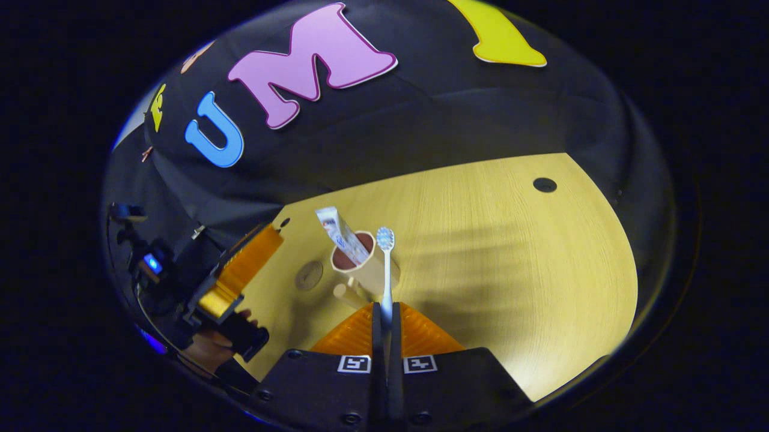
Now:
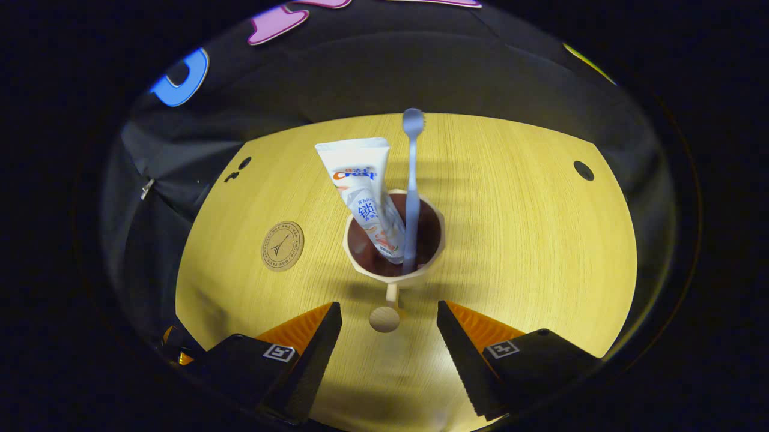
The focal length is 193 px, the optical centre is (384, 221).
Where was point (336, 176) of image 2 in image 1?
[324, 224]
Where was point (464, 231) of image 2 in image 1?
[421, 257]
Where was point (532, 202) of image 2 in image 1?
[480, 227]
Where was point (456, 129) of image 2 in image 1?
[429, 184]
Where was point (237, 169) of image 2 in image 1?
[279, 227]
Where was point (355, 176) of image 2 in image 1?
[329, 226]
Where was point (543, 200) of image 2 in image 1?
[491, 223]
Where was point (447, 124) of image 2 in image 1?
[423, 180]
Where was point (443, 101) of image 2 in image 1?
[416, 162]
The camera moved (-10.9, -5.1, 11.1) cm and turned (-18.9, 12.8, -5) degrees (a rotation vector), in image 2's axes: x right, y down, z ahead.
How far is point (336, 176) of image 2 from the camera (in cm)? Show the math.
Match in image 1: (324, 224)
Lens distortion: too large to triangulate
Estimated depth ≈ 11.4 cm
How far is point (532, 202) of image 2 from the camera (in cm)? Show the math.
Match in image 1: (480, 227)
Lens distortion: too large to triangulate
Estimated depth ≈ 21.0 cm
